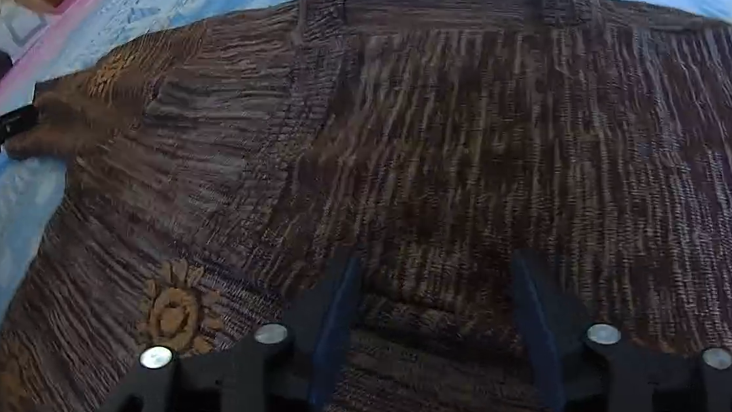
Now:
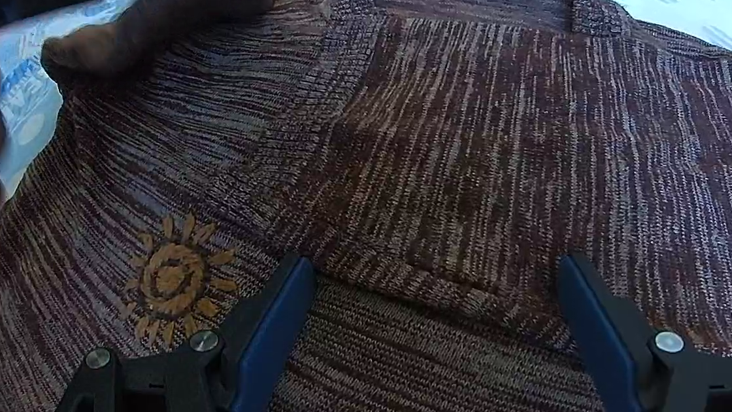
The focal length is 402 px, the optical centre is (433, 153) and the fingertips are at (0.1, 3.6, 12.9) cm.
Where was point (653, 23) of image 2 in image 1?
[631, 0]
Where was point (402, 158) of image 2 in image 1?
[362, 186]
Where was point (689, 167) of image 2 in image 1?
[668, 158]
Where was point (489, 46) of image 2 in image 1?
[451, 55]
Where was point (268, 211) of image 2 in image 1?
[243, 251]
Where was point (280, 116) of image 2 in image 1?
[256, 155]
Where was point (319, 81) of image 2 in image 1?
[290, 115]
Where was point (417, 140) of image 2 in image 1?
[376, 165]
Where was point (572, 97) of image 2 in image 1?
[535, 99]
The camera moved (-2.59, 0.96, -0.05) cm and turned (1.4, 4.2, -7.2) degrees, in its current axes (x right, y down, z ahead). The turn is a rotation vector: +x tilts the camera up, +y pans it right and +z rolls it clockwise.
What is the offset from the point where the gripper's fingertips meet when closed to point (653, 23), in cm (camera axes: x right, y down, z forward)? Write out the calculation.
Match in image 1: (631, 0)
Lens distortion: too large to triangulate
Depth ≈ 20.2 cm
Right of the camera ≈ 12.9 cm
Down from the camera ≈ -7.6 cm
From the fingertips = (right, down, depth) − fingertips = (12.9, -7.6, 20.2) − (0.1, 3.6, 12.9) = (12.8, -11.2, 7.3) cm
Between the fingers? no
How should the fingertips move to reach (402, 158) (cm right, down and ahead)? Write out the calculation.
Match in image 1: (362, 186)
Lens distortion: small
Without the rotation = (362, 186) rotated by (-1.4, -4.2, 7.2) degrees = (327, 185)
Parallax in x = 327 − 402 = -75 px
Pixels from centre = 327 − 433 = -106 px
Depth = (focal length × move right − pixels from centre × move ahead) / parallax = (402 × (-2.59) − (-106) × (-0.05)) / (-75) = (-1041.18 − 5.3) / (-75) = -1046.48 / (-75) = 14.0 cm
Right of the camera = (x − centre x) × depth / focal length = (402 − 433) × 14.0 / 402 = -1.1 cm
Down from the camera = (y − centre y) × depth / focal length = (158 − 153) × 14.0 / 402 = 0.2 cm
From the fingertips = (right, down, depth) − fingertips = (-1.1, 0.2, 14.0) − (0.1, 3.6, 12.9) = (-1.2, -3.4, 1.1) cm
Between the fingers? no
